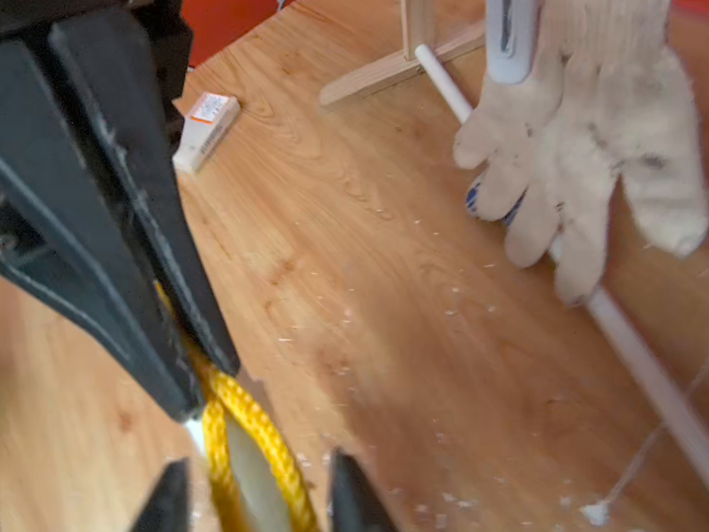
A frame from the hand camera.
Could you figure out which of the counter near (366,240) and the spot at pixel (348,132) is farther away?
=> the spot at pixel (348,132)
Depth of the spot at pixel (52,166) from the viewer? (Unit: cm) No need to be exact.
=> about 8 cm
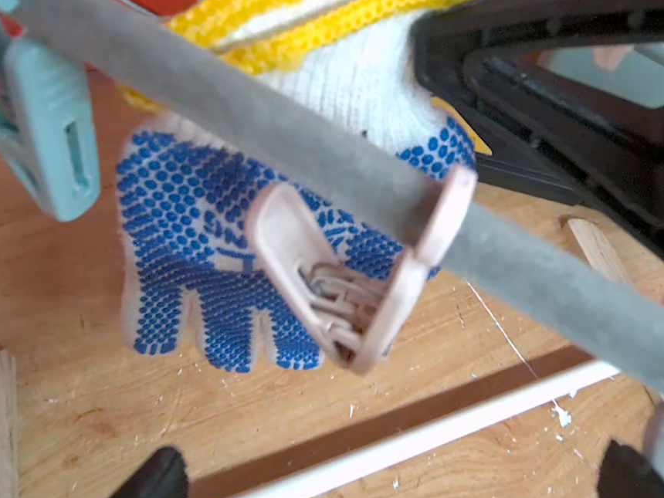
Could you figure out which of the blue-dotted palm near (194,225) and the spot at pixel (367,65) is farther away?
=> the blue-dotted palm near (194,225)
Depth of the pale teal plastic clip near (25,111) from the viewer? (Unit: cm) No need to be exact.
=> about 10 cm
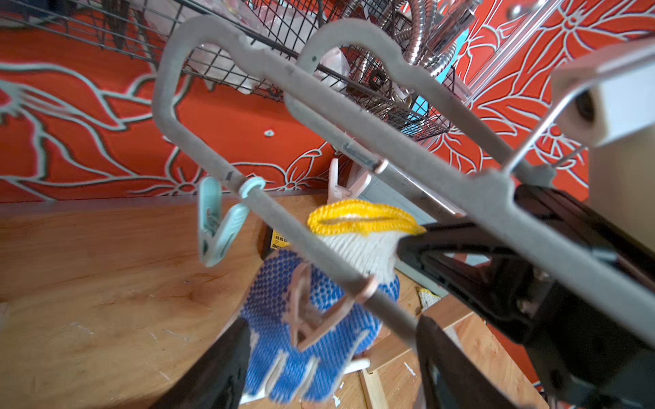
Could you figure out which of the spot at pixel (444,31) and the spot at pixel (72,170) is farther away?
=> the spot at pixel (72,170)
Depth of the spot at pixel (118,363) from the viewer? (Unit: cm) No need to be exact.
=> about 24 cm
